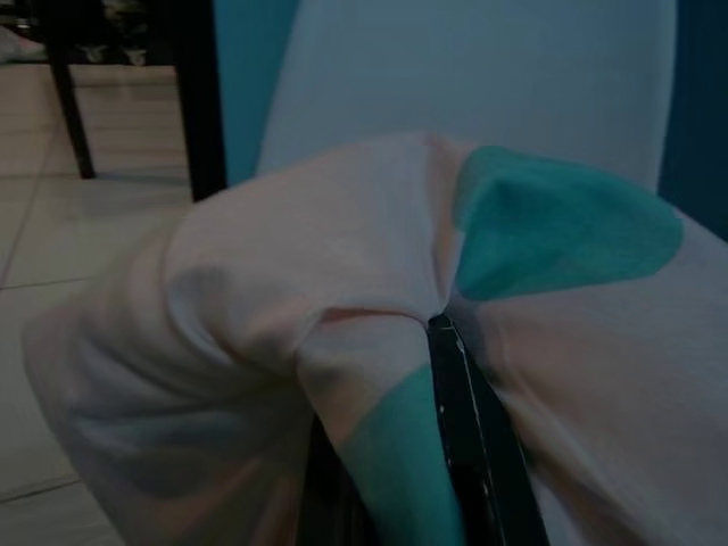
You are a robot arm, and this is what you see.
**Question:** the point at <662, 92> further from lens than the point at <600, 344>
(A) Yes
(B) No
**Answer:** (A)

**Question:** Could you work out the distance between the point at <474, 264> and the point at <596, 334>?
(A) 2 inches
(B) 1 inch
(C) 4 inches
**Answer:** (B)

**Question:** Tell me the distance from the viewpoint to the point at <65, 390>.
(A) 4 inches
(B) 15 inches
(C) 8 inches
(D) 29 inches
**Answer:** (A)

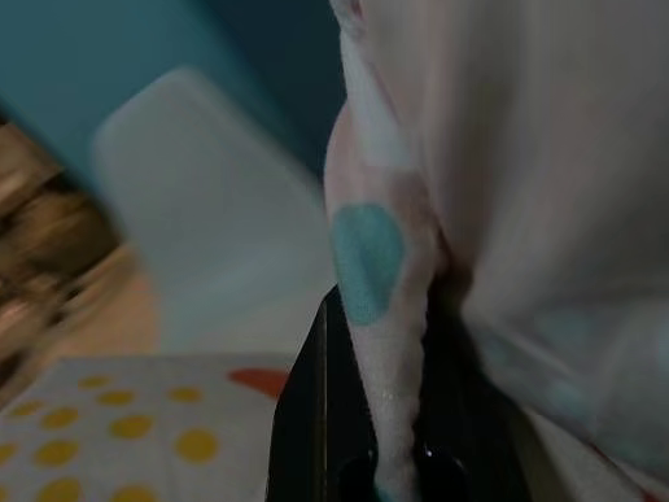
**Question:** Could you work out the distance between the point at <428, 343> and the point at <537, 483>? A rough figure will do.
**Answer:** 1 inch

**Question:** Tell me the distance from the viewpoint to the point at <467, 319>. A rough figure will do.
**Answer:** 3 inches

